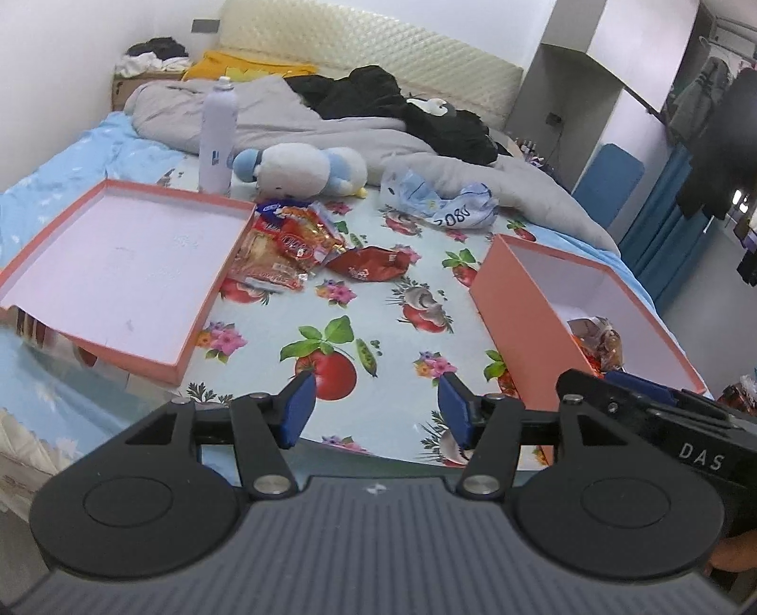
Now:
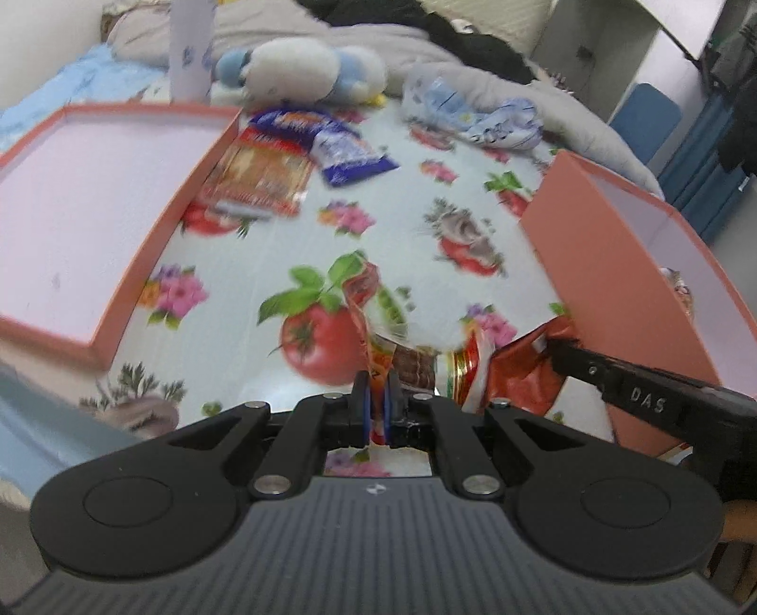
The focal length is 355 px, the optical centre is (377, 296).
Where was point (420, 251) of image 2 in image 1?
[389, 316]
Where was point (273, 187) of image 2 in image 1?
[283, 268]
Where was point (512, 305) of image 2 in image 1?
[455, 352]
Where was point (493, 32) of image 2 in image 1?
[467, 107]
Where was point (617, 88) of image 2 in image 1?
[584, 149]
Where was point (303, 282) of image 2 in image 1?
[308, 336]
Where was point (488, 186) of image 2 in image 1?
[445, 263]
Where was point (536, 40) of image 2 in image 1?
[508, 111]
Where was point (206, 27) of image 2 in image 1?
[229, 134]
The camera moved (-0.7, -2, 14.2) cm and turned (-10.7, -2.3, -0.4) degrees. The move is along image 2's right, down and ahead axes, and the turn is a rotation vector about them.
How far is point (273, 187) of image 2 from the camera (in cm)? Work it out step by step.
In image 1: (283, 268)
Lens distortion: too large to triangulate
Depth by eye ≈ 33.4 cm
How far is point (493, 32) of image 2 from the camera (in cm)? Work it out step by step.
In image 1: (467, 107)
Lens distortion: too large to triangulate
Depth by eye ≈ 147.3 cm
